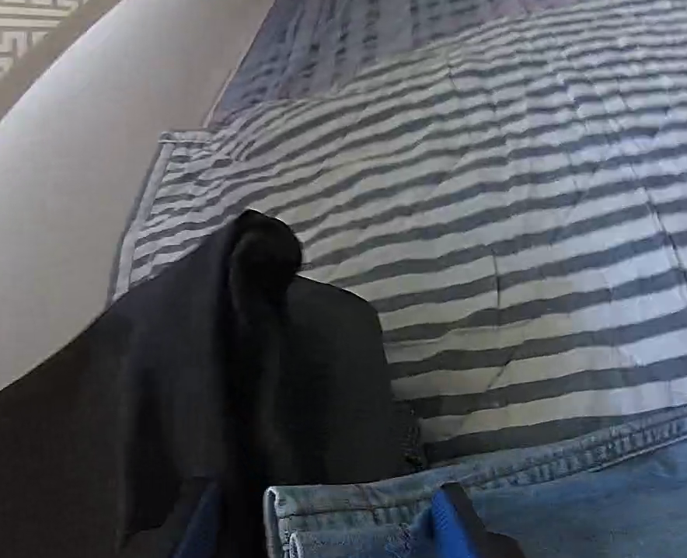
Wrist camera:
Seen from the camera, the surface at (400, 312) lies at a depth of 26.8 centimeters.
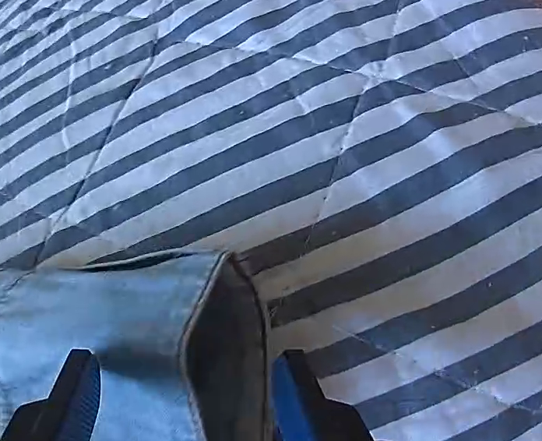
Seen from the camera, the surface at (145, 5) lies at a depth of 24.4 centimeters.
